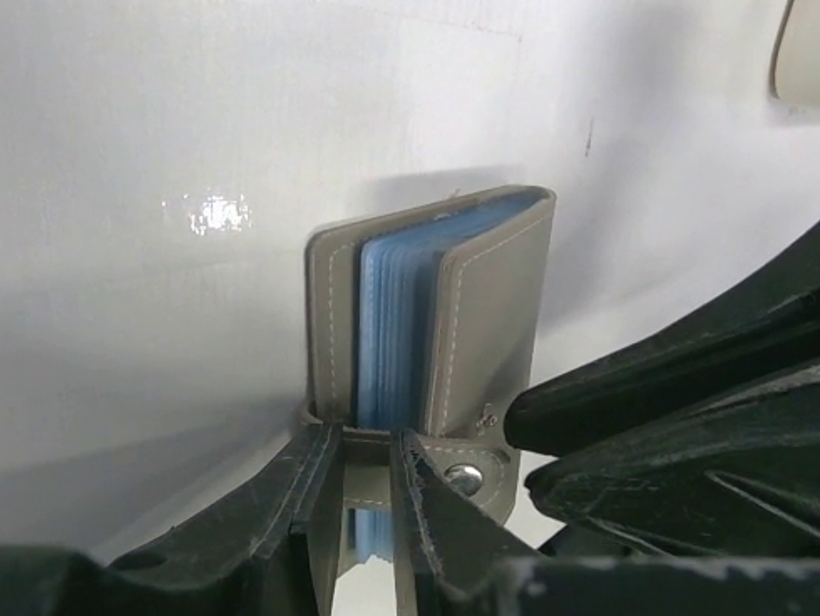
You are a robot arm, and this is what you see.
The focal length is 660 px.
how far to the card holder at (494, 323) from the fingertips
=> approximately 0.044 m
